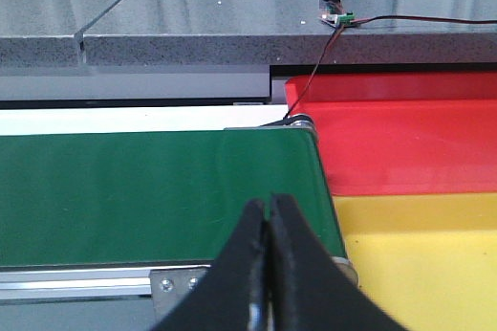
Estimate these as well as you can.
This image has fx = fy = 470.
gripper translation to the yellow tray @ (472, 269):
146 mm right, then 155 mm down, then 173 mm forward
